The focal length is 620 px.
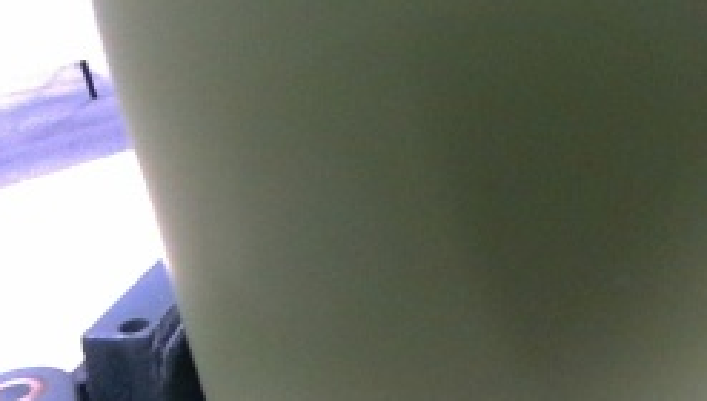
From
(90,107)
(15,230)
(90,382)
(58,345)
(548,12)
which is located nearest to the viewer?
(548,12)

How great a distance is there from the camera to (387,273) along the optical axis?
48mm

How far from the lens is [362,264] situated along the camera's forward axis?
0.049 metres

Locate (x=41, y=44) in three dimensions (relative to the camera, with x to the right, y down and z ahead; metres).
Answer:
(-0.702, -0.356, 1.515)

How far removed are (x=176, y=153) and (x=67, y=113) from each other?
2251mm

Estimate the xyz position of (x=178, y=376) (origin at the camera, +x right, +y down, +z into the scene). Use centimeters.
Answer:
(-2.0, 2.1, 7.6)

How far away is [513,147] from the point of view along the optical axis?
41mm

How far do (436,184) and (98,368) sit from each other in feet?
0.164

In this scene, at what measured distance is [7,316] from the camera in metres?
0.318

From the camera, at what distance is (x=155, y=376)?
0.238 ft

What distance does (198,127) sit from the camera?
4.8 cm

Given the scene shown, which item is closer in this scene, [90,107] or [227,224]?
[227,224]

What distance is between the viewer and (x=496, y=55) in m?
0.038

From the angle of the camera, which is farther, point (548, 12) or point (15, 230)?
point (15, 230)

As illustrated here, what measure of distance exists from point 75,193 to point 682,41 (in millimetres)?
423

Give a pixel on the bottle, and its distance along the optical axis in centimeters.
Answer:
(573,201), 4.2 centimeters

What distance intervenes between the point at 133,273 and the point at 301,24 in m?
0.324

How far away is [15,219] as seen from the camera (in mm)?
390
